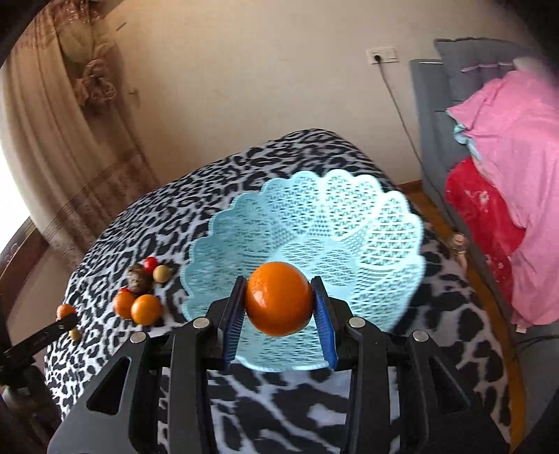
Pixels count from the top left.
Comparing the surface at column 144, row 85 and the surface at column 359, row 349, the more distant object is the surface at column 144, row 85.
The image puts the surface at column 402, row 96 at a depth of 901mm.
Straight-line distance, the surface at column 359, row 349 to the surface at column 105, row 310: 411mm.
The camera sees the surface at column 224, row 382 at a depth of 154mm.
